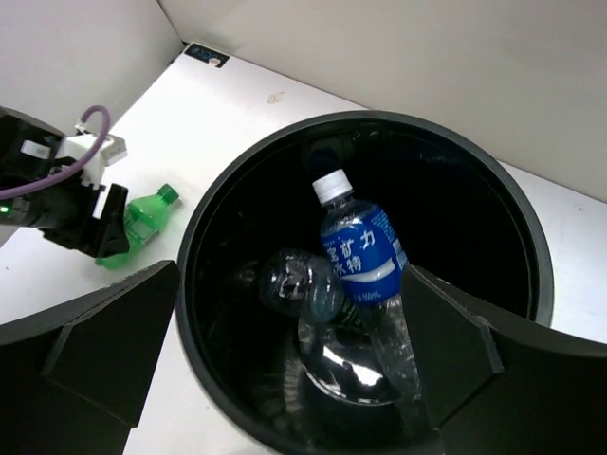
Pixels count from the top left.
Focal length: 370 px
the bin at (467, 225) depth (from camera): 29.8 cm
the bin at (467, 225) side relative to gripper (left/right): right
